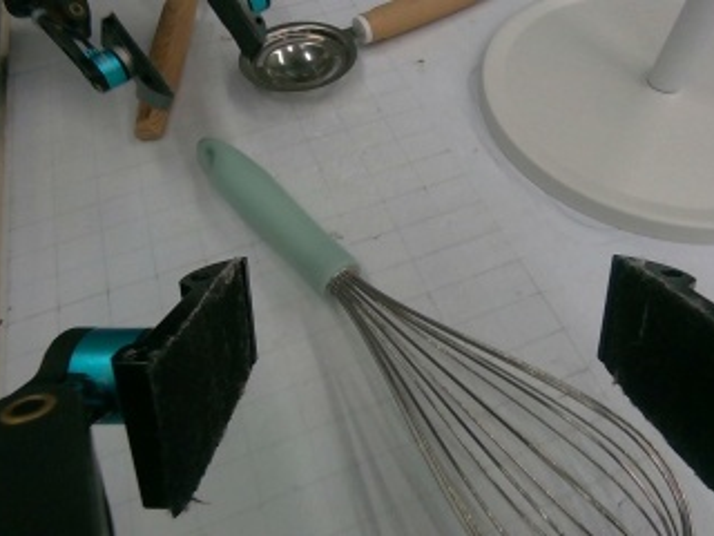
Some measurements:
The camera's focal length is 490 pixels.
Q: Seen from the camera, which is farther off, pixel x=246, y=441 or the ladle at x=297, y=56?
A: ladle at x=297, y=56
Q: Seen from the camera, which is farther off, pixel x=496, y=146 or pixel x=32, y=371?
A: pixel x=496, y=146
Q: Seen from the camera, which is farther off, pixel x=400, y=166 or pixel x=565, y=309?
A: pixel x=400, y=166
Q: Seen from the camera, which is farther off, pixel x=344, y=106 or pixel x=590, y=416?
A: pixel x=344, y=106
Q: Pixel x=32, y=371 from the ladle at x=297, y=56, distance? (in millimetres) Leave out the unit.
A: 226
